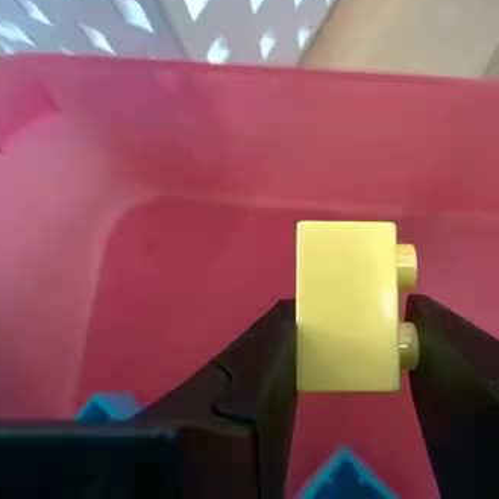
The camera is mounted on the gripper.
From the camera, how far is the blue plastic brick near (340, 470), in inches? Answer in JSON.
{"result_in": 5}
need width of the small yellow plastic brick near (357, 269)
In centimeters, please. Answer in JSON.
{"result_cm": 2}
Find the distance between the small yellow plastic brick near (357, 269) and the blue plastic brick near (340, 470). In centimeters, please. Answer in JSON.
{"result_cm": 6}
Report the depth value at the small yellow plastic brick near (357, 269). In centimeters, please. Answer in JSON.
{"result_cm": 9}
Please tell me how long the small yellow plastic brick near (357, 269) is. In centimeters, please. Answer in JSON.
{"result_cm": 3}
